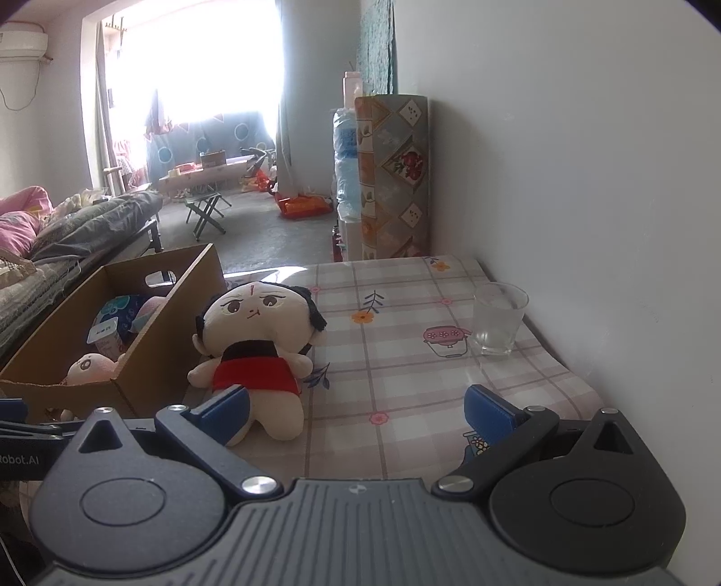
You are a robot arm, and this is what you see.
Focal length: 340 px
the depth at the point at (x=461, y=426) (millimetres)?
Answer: 307 mm
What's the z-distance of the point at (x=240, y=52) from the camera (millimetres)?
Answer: 2716 mm
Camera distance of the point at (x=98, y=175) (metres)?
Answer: 2.273 m
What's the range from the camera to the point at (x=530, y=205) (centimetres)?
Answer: 44.8 cm
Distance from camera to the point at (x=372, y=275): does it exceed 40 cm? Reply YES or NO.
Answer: YES
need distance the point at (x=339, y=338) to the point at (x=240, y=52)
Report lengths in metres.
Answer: 3.816 m
